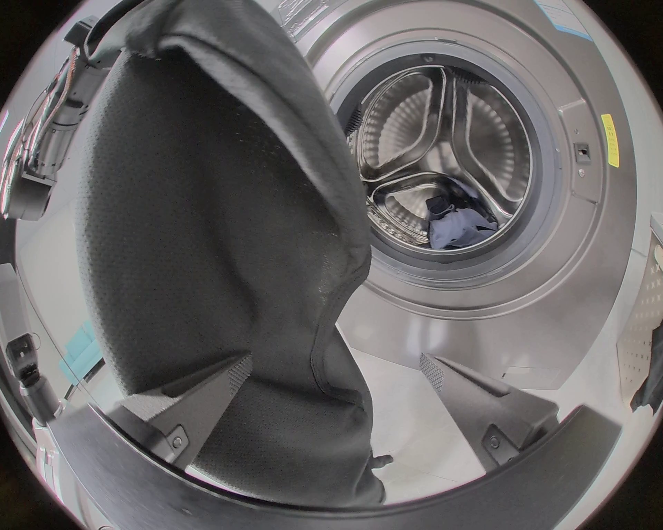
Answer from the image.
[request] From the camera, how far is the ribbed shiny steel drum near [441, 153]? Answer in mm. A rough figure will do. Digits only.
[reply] 355
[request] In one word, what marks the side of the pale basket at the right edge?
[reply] Holes
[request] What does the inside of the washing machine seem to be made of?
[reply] It seems to be made of shiny metal, likely stainless steel.
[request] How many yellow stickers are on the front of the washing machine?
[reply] There is one yellow sticker.
